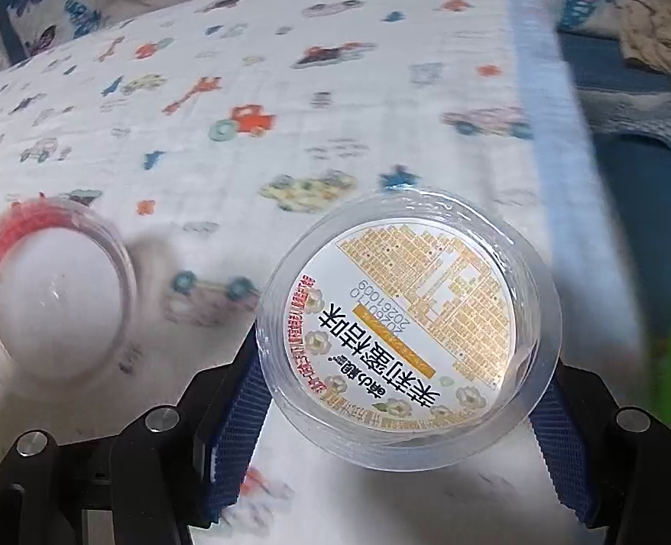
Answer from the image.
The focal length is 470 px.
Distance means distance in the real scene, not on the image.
| direct distance pixel 471,14–pixel 163,532 | 14.3 inches |
| measured depth of pixel 554,120 | 8.7 inches |
| pixel 618,176 to pixel 218,111 dist | 20.5 inches |
| camera range to pixel 59,52 | 19.9 inches |
| range to pixel 618,176 | 21.3 inches |
| pixel 163,532 camera range | 2.3 inches |
| range pixel 59,52 to pixel 554,120 | 23.9 inches |
| pixel 218,111 depth | 11.8 inches |
